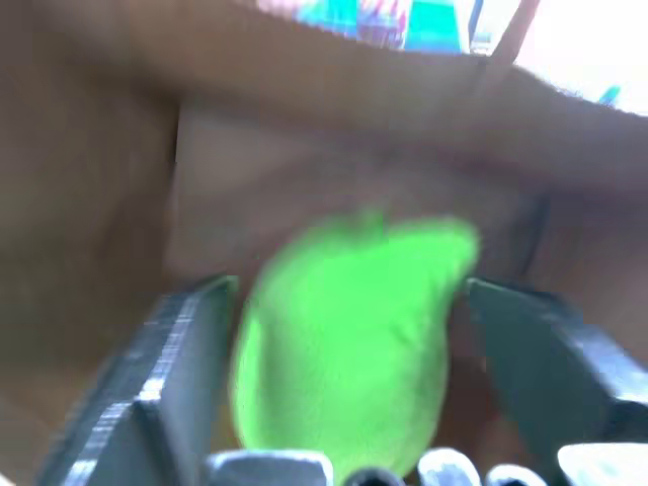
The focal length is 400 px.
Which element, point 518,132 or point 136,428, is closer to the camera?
point 136,428

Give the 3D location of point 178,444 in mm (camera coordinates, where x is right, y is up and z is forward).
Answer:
(-23, -33, 66)

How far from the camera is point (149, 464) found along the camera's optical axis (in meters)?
0.061

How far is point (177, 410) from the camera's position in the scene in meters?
0.065

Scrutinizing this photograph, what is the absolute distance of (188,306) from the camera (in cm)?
7.7

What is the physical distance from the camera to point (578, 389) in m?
0.066

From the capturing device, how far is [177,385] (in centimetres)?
6.6

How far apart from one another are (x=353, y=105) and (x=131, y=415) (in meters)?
0.135

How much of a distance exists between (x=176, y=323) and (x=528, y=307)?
2.71 inches

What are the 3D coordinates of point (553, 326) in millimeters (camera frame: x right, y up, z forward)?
(43, -15, 73)

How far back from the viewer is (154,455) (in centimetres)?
6.3

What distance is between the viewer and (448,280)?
109 mm

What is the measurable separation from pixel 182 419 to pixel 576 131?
13.9 cm

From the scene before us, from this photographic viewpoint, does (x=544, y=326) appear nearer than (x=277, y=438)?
Yes

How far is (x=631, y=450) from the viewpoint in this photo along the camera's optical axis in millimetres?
54

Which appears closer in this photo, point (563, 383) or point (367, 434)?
point (563, 383)

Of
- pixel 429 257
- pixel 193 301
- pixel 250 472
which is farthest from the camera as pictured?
pixel 429 257

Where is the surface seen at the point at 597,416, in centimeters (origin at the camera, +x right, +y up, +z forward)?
(4.4, -2.7, 6.2)

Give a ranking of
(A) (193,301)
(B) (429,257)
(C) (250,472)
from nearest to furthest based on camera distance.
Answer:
(C) (250,472), (A) (193,301), (B) (429,257)

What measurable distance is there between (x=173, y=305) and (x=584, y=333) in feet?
0.248

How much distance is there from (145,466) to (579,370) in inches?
2.79

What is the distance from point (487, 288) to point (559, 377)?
29 mm

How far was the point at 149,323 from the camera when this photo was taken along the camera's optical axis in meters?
0.073
